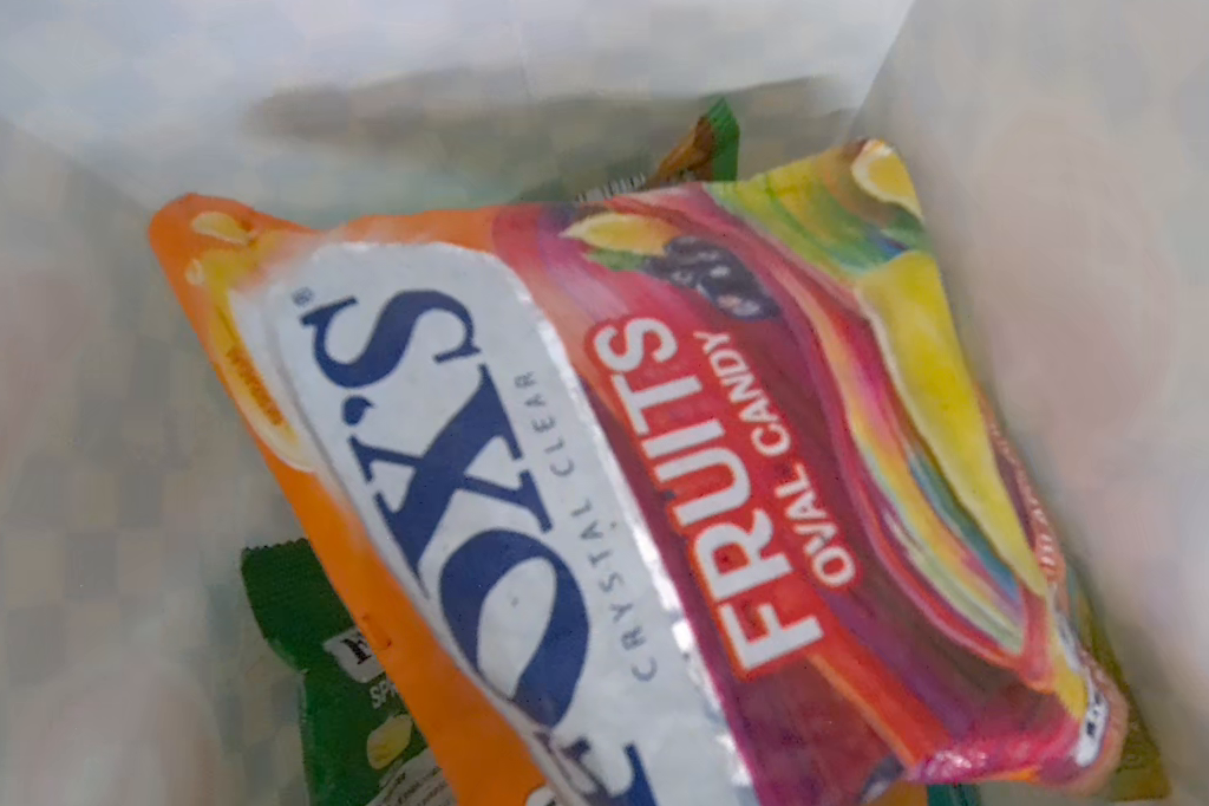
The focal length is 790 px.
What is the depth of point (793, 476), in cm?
10.1
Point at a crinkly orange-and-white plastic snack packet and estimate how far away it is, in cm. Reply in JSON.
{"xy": [654, 478], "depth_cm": 9.6}
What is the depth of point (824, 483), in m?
0.102
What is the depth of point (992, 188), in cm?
11.9
